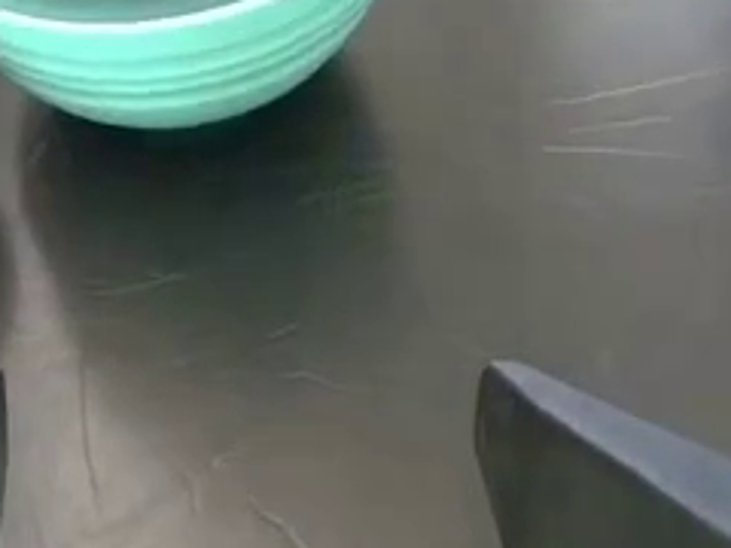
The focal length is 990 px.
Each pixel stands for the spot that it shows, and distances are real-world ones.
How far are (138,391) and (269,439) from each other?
0.124ft

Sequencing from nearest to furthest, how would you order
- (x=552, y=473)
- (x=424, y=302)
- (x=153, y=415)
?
(x=552, y=473) < (x=153, y=415) < (x=424, y=302)

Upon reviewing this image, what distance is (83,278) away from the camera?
28.0cm

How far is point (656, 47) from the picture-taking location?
33.8 cm

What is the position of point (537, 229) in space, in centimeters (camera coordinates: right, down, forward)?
(4.6, -1.3, 29.4)

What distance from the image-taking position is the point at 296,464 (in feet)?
0.817

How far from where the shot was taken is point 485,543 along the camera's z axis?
0.785 feet

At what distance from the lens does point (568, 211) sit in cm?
29.8

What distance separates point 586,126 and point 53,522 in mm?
195

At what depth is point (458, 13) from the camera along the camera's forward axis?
34.8 cm

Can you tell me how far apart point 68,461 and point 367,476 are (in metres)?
0.076

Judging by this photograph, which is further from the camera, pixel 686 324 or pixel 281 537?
pixel 686 324

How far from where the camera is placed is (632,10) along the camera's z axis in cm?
34.8

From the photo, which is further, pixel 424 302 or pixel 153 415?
pixel 424 302

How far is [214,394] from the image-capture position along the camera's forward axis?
10.20 inches

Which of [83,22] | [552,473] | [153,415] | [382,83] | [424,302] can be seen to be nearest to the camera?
[552,473]

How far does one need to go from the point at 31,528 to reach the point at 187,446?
0.044 meters

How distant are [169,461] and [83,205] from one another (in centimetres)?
9.2

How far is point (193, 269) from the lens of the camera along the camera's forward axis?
11.14 inches

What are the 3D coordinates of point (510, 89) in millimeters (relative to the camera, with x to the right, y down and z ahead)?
(44, -59, 327)

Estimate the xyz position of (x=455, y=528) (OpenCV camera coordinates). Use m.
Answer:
(0.019, 0.059, 0.241)

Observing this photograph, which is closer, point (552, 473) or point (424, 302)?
point (552, 473)

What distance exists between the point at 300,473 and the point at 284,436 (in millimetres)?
11
